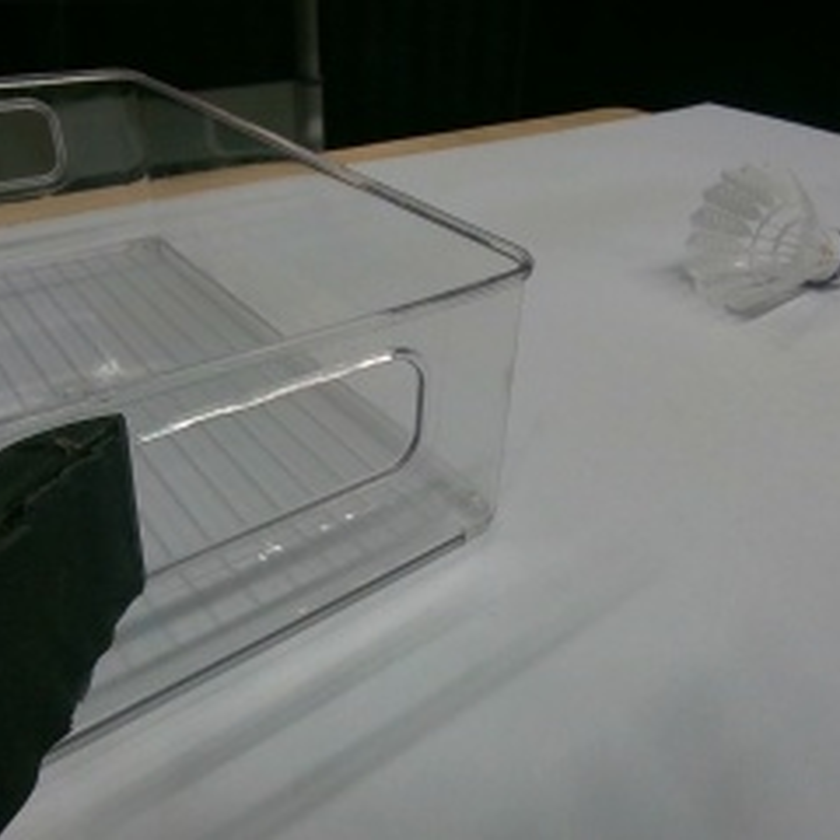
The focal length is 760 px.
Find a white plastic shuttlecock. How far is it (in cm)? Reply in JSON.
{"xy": [764, 250], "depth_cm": 34.3}
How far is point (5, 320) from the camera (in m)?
0.296
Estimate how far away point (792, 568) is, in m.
0.207
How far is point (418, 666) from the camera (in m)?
0.174
